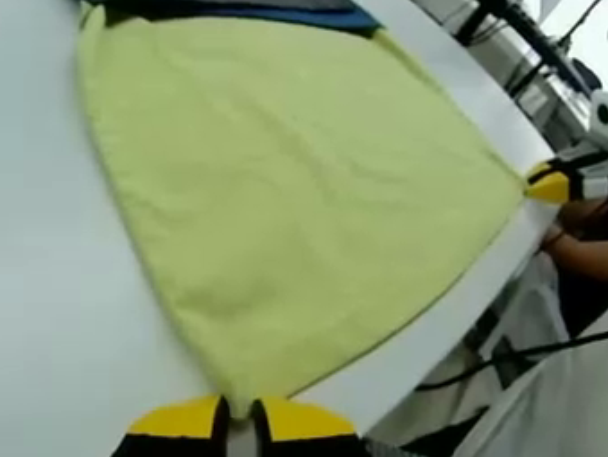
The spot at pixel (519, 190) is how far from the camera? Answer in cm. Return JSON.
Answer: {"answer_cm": 35.3}
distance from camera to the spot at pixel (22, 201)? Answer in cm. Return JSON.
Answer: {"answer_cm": 12.5}
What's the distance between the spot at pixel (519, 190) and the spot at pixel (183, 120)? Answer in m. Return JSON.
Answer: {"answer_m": 0.334}
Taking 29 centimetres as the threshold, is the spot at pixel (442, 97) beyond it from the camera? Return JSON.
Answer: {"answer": true}
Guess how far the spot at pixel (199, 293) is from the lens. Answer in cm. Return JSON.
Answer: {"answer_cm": 14.1}
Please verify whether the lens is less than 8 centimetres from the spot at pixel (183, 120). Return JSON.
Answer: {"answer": false}
